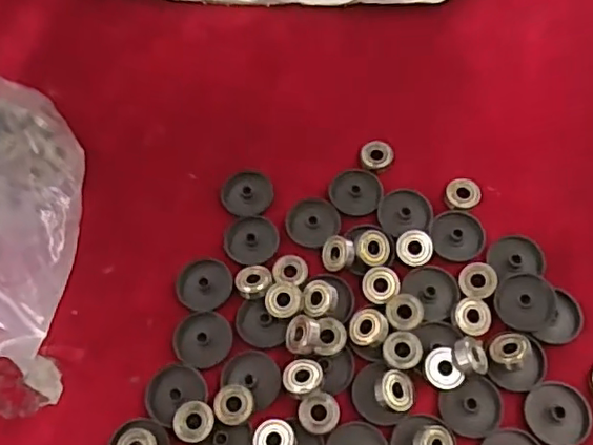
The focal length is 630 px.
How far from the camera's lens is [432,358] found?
13.52 inches

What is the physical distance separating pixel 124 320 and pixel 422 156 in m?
0.214

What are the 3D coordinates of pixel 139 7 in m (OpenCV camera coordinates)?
(-0.123, -0.168, 0.493)

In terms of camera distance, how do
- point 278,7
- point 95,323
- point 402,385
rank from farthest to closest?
1. point 278,7
2. point 95,323
3. point 402,385

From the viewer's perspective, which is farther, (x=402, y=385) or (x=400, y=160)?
(x=400, y=160)

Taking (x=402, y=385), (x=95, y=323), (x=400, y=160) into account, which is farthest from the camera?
(x=400, y=160)

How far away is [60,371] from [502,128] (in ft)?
1.040

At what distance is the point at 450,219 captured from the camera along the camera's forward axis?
1.272ft

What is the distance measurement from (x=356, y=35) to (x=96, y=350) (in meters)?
0.287

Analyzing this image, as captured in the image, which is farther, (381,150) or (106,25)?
(106,25)

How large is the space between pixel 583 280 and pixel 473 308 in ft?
0.228

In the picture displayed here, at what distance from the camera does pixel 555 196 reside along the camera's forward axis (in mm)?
392

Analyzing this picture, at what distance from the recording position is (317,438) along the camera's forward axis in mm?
331

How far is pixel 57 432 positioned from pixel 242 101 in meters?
0.242

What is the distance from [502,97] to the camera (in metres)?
0.439

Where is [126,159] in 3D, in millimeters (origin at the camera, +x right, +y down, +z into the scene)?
(-115, -43, 426)

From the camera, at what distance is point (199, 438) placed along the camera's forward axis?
33.2cm

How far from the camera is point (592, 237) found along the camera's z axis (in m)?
0.378

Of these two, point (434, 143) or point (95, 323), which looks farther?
point (434, 143)

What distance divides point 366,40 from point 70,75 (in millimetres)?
221

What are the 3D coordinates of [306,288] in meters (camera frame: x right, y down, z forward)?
(0.006, 0.038, 0.366)

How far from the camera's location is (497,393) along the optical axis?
13.29 inches

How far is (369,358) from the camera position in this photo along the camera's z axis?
1.149 ft
